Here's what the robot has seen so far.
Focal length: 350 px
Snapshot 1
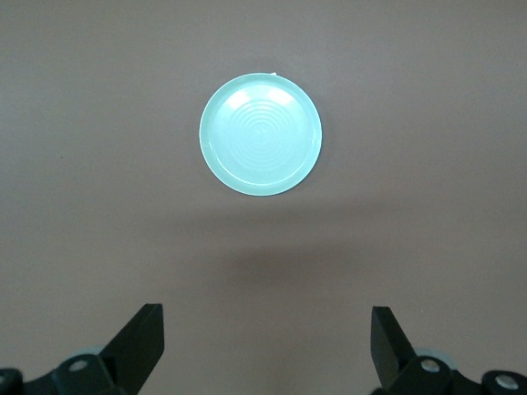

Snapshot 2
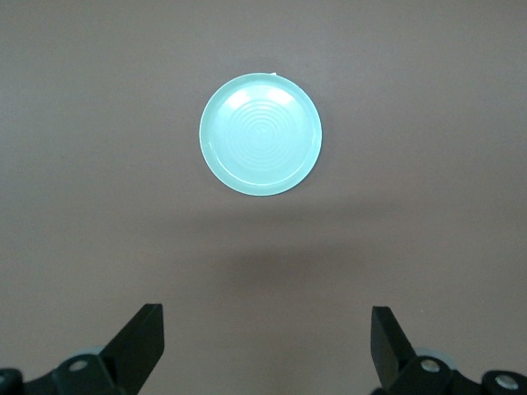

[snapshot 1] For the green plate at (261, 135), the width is 186 millimeters.
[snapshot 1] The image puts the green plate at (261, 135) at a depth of 541 millimeters.
